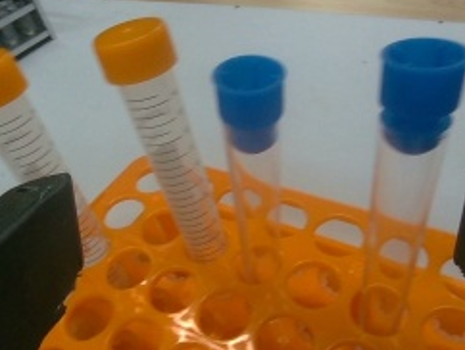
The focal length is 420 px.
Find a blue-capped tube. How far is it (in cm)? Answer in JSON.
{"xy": [425, 64], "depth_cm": 8.1}
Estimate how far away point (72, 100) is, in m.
0.36
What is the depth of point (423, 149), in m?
0.09
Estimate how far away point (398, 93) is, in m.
0.08
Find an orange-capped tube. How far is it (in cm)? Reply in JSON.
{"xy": [135, 50], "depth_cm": 10.8}
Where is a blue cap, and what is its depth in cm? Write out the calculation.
Position in the image: (248, 77)
Endpoints: (249, 56), (249, 152)
Apparent span = 152 - 56 = 96 px
True span ≈ 2.3 cm
Distance = focal length * true span / apparent span = 420 * 2.3 / 96 = 10.1 cm
